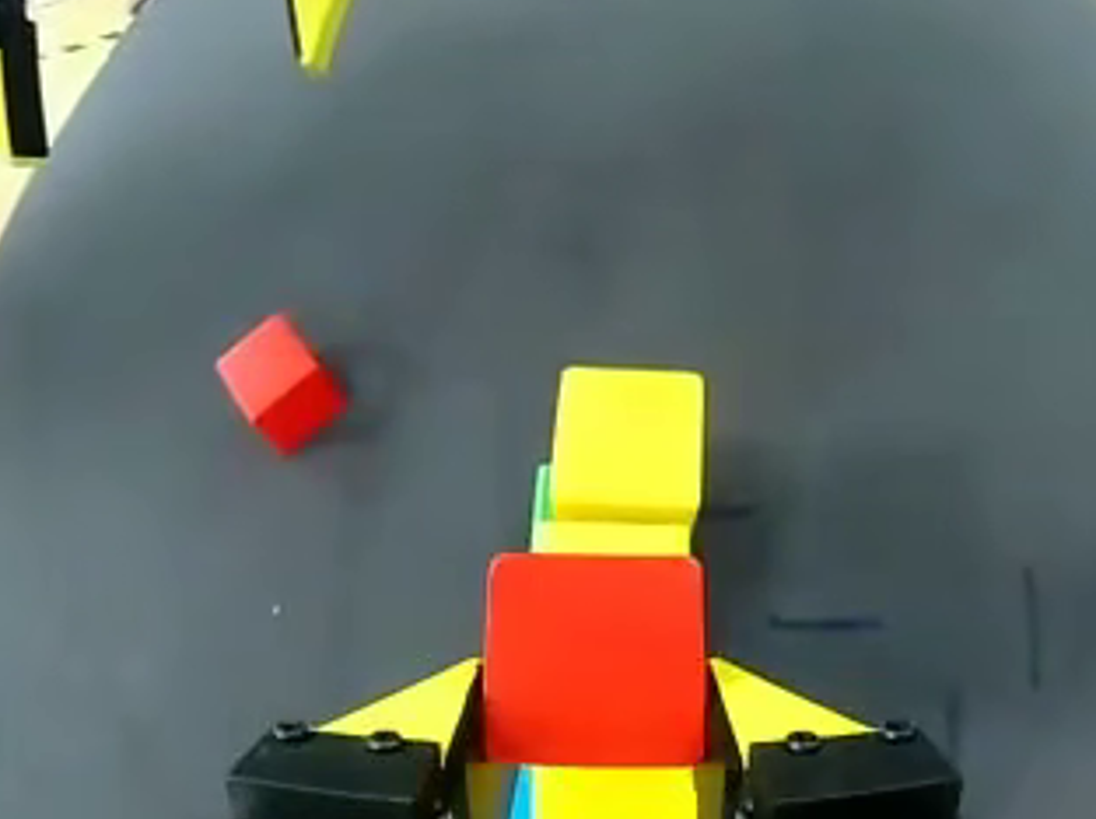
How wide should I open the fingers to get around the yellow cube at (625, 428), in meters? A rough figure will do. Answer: 0.03m or so.
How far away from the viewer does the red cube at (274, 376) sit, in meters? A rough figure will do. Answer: Close to 0.23m.
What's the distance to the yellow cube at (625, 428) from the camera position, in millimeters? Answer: Approximately 151mm.
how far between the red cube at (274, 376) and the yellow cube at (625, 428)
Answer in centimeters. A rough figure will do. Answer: They're about 14cm apart.
